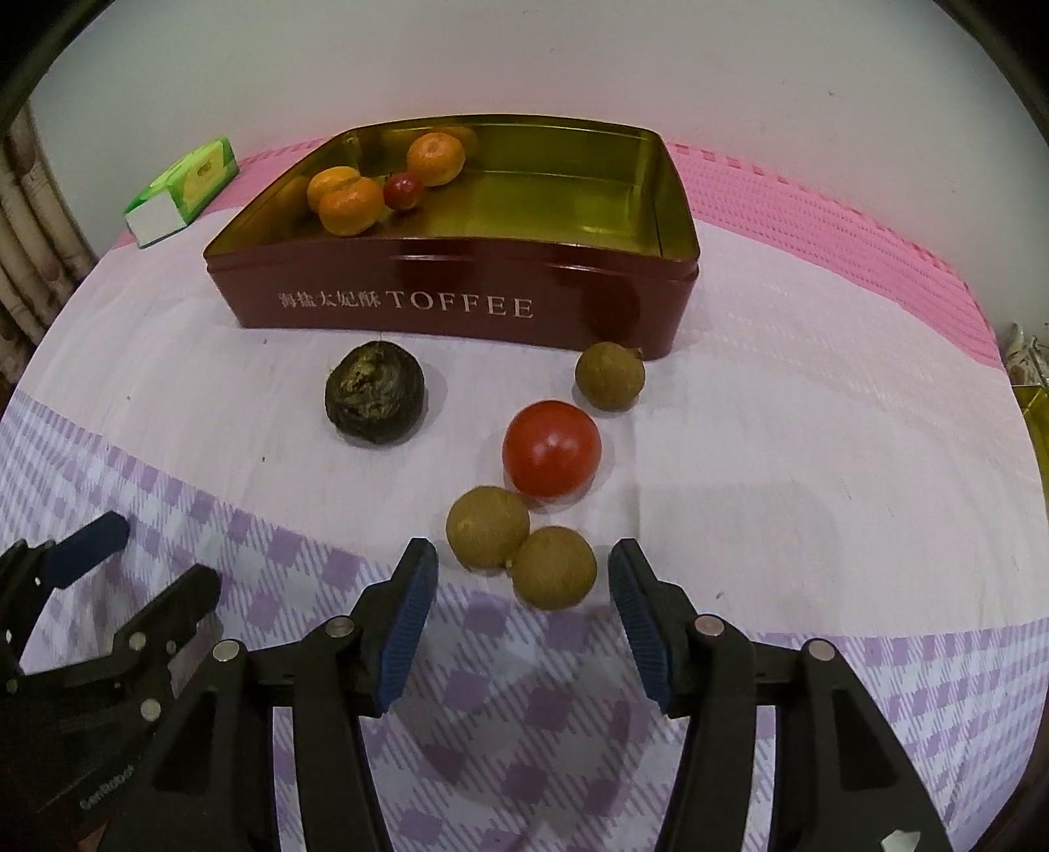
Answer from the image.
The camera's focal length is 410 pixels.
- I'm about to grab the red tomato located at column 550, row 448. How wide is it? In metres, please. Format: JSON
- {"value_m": 0.030}
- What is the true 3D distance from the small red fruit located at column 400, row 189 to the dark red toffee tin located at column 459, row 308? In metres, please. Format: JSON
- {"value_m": 0.129}
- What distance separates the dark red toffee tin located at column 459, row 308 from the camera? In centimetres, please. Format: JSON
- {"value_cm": 15.4}
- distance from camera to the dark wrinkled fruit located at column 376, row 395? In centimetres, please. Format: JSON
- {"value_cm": 13.1}
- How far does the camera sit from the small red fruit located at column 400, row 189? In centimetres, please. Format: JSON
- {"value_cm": 20.8}
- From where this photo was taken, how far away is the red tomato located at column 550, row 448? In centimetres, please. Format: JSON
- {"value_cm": 11.7}
